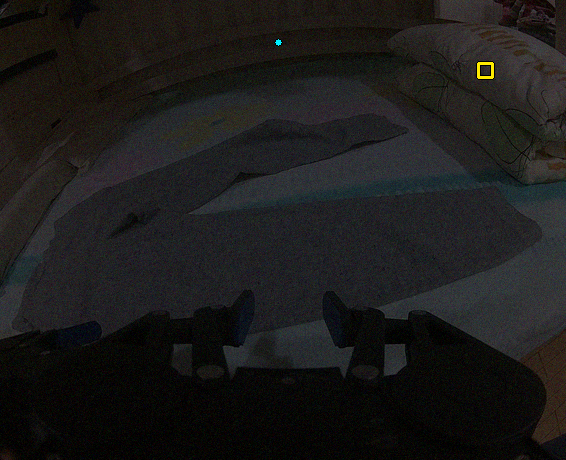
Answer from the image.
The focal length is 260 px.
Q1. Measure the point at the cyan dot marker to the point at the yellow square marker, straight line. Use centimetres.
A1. 109.0 cm.

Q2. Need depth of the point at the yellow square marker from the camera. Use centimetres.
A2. 31.0 cm.

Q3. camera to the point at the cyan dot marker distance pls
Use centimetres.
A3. 107.3 cm.

